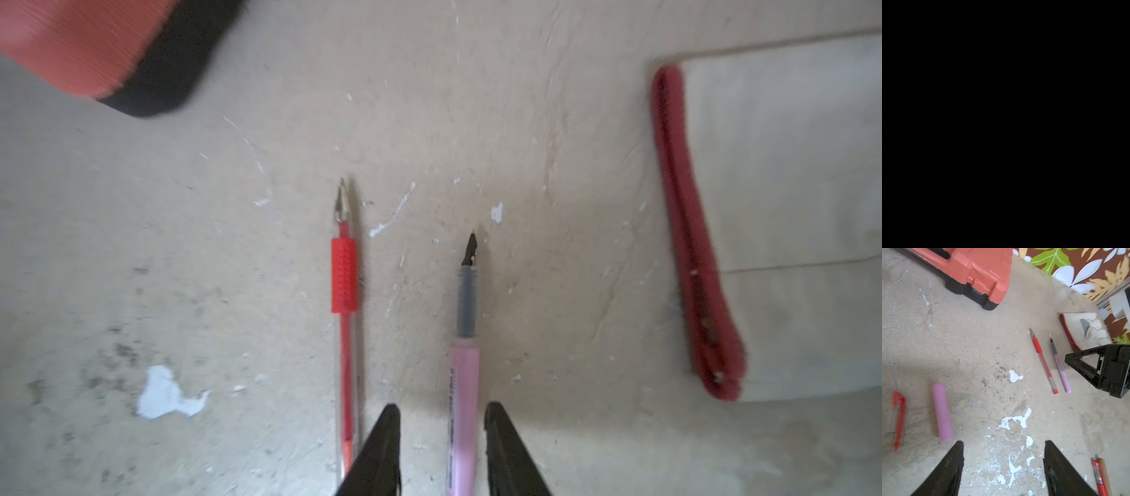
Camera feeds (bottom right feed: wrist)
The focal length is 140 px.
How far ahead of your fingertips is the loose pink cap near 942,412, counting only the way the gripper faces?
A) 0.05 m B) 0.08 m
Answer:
A)
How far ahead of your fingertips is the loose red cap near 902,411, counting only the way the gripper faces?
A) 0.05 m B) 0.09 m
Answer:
A)
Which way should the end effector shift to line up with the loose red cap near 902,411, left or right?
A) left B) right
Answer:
A)
